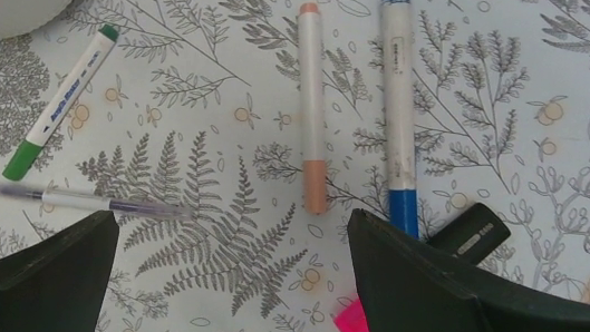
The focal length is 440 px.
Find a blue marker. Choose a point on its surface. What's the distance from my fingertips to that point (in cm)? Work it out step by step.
Where the fingertips would meet: pixel (231, 220), depth ≈ 14.9 cm
Blue marker: pixel (397, 31), depth ≈ 23.9 cm
Forward = object depth - fingertip depth = 23.9 - 14.9 = 9.0 cm
Right of the fingertips ≈ 9.0 cm
Down from the fingertips ≈ -9.2 cm
Distance = √(forward² + right² + down²) = √(9.0² + 9.0² + (-9.2)²) = 15.7 cm
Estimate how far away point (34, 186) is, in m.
0.297
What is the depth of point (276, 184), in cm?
26.5
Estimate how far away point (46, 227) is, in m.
0.295
